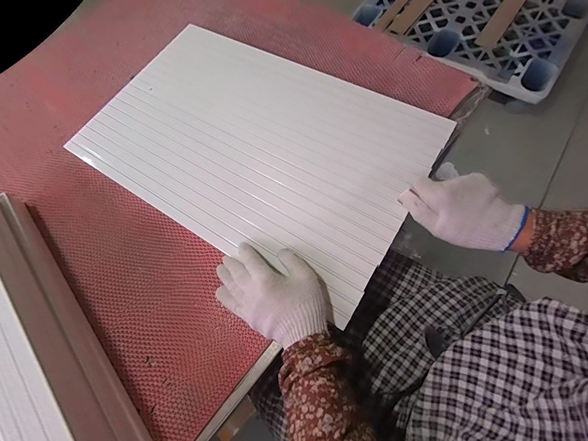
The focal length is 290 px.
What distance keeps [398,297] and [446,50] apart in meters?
1.318

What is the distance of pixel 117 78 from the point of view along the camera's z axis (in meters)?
0.608

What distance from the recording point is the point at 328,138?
484 mm

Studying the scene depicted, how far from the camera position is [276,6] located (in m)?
0.624

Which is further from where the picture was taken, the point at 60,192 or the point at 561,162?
the point at 561,162

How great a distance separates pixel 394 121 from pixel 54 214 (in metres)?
0.603

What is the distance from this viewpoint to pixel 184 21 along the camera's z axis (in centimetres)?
65.8

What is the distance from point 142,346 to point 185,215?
19.7cm

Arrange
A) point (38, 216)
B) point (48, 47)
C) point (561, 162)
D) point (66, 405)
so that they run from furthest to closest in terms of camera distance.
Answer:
point (561, 162), point (48, 47), point (38, 216), point (66, 405)

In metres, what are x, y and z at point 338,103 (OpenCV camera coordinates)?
(0.079, -0.208, 0.507)

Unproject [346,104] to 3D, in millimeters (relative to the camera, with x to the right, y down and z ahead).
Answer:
(92, -205, 504)

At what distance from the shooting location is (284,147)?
48.4 centimetres

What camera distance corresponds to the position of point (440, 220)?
365 millimetres

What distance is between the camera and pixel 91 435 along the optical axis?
295 mm

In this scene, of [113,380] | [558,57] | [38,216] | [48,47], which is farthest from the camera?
[558,57]

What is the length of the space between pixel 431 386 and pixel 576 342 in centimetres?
15.1

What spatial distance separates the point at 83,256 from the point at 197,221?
0.651 feet

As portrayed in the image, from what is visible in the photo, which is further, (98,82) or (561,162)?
(561,162)

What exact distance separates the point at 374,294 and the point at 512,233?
0.678 ft

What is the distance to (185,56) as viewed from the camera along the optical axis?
58.8 cm

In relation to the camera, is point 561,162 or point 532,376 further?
point 561,162

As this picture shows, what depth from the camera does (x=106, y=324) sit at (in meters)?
0.417

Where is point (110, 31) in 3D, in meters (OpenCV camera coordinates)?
(-0.422, -0.435, 0.662)
